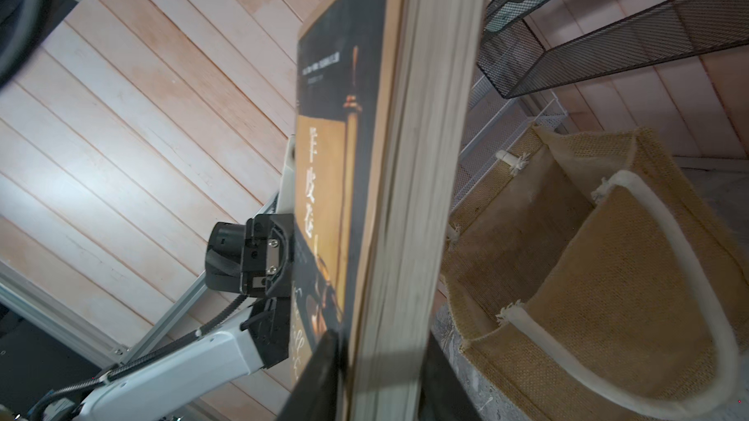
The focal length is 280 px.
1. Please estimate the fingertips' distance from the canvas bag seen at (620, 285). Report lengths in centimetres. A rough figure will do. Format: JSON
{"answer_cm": 28}
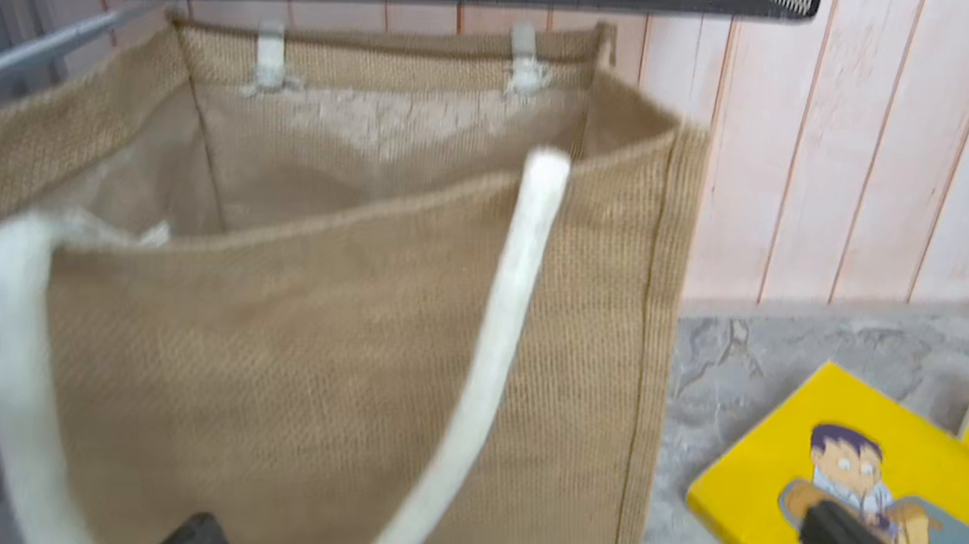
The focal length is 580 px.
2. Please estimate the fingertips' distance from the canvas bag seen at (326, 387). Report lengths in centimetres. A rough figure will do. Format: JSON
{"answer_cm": 12}
